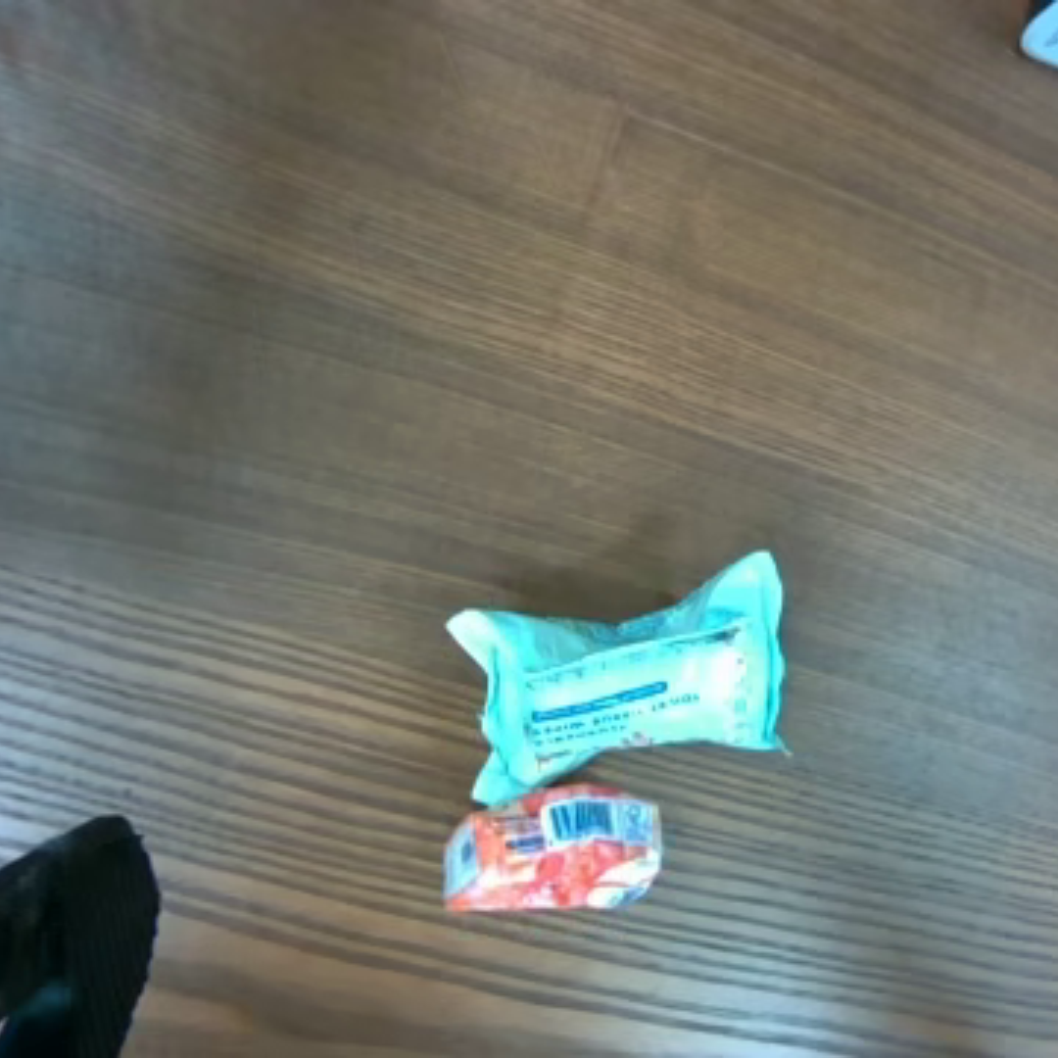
Query: What is the longest measurement of the orange packet located at (559, 850) (cm)? Tell me briefly.
Result: About 7.4 cm, I think.
Query: Could a parallel gripper set to 6 cm close around the orange packet located at (559, 850)? (yes/no)
Result: Yes.
Query: What depth does the camera see the teal packet located at (665, 677) at (cm)? Tell me briefly.
Result: I'd say 33.6 cm.
Query: depth of the orange packet located at (559, 850)
[cm] Tell me briefly.
Result: 33.0 cm.
